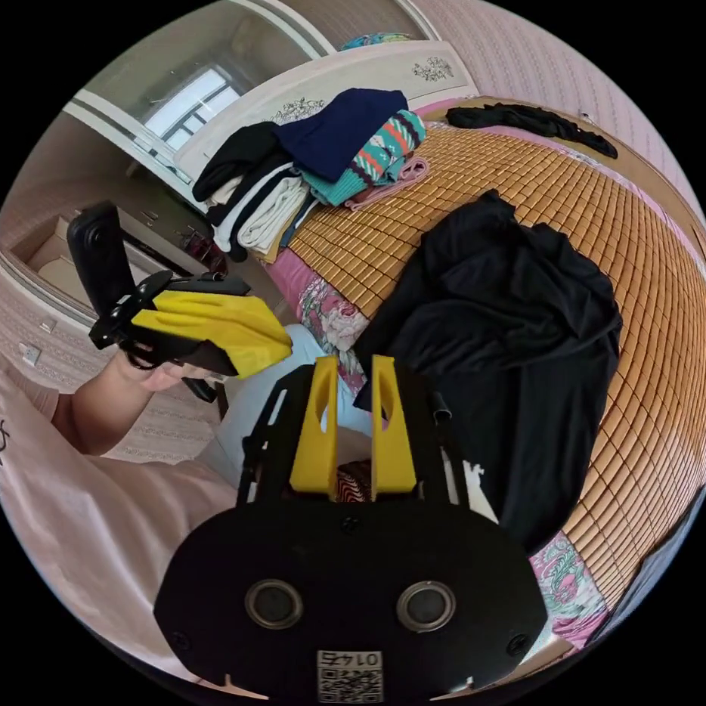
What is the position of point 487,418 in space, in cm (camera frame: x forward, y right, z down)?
(20.5, 15.3, 7.3)

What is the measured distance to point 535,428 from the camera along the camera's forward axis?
173 millimetres

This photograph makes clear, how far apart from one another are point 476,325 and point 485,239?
5.66 inches

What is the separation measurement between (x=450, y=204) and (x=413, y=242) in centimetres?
12.9

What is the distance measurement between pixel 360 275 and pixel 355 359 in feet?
0.51

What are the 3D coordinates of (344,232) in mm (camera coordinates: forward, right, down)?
(443, -20, -276)

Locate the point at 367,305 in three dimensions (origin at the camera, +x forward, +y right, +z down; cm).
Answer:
(33.5, 2.4, -7.6)

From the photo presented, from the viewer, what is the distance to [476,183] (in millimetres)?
322

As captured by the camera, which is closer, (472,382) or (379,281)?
(472,382)

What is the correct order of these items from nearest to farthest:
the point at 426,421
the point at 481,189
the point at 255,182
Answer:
the point at 426,421 < the point at 481,189 < the point at 255,182

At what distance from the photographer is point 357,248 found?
399 mm

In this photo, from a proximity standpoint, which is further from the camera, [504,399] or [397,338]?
[397,338]

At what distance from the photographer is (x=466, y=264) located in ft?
0.86

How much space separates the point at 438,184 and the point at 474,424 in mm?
488

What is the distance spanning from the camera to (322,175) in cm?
36.2

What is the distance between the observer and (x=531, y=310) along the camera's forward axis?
0.674 ft

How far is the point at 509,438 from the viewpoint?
185 mm

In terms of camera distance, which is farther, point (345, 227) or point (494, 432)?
point (345, 227)

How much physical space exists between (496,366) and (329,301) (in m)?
0.29

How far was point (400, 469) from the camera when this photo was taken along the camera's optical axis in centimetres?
6.1

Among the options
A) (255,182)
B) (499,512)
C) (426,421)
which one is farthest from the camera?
(255,182)

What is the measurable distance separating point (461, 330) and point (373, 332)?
12.5cm

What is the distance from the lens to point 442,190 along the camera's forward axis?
35.6 centimetres
